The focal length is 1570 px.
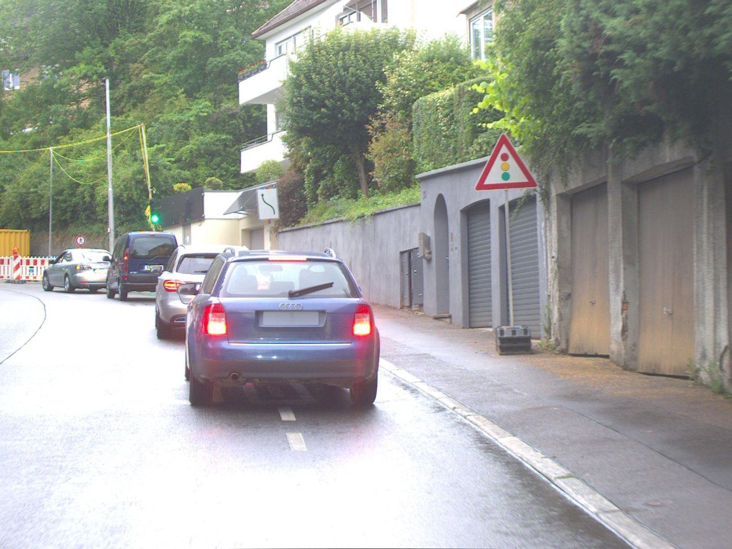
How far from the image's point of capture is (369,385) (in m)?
13.7

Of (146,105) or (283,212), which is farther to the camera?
(146,105)

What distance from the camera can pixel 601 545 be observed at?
8106 millimetres

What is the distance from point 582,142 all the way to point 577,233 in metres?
2.95

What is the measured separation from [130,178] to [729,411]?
55.0 metres

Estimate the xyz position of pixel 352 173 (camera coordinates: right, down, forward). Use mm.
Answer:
(-377, -2700, 42178)

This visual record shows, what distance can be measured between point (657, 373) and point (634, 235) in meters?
1.56

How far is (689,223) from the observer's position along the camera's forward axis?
15.9 meters

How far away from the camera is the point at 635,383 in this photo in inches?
628

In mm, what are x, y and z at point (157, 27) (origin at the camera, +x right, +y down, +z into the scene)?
(-10496, -12370, 78892)

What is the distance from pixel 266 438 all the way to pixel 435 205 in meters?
17.5

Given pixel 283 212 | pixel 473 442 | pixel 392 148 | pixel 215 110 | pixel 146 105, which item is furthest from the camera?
pixel 146 105

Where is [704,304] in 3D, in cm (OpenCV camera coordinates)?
(332, 29, 1542)

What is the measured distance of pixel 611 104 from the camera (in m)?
14.2

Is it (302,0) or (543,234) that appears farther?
(302,0)

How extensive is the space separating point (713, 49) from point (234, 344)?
4.97 m

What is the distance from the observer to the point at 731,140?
14.1 metres

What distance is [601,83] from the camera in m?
14.3

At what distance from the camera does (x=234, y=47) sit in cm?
6999

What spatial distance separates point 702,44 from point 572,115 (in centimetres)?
599

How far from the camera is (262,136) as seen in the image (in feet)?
228

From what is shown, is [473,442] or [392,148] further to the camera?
[392,148]

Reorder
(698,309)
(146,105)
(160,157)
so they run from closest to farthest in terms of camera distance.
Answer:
(698,309)
(160,157)
(146,105)
